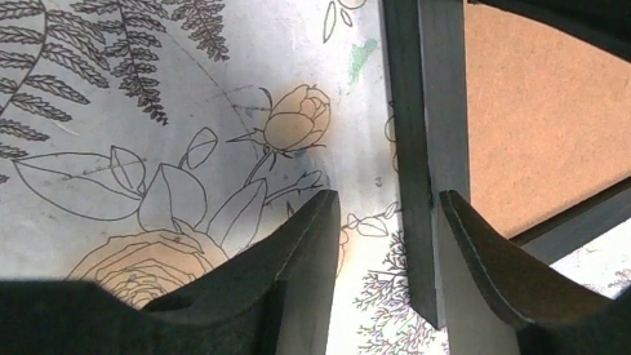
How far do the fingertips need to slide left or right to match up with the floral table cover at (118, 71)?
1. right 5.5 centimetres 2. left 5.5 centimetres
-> 2.
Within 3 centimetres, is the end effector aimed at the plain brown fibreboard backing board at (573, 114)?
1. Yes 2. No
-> 2.
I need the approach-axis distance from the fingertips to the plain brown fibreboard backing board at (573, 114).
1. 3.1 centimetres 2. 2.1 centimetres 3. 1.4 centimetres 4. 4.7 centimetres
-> 4.
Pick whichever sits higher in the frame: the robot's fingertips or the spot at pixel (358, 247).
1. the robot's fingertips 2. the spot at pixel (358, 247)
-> 1.
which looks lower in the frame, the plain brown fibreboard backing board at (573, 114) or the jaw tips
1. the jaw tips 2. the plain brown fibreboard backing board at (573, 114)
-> 1.
